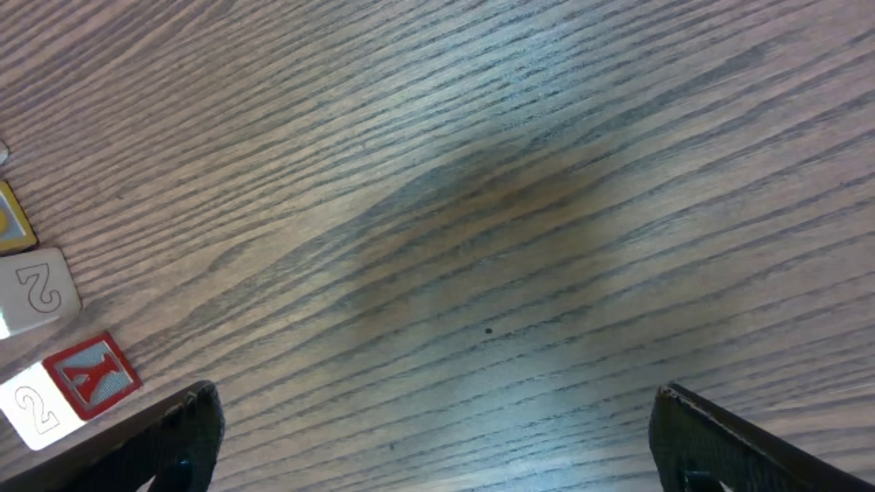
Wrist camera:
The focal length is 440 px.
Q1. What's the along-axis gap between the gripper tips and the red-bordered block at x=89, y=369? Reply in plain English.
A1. In the gripper's forward direction, the gap from the tips to the red-bordered block at x=89, y=369 measures 70 mm.

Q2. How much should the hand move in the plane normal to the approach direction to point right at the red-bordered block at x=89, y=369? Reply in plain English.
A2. The sideways and vertical offset from the gripper's axis to the red-bordered block at x=89, y=369 is 142 mm left and 51 mm down.

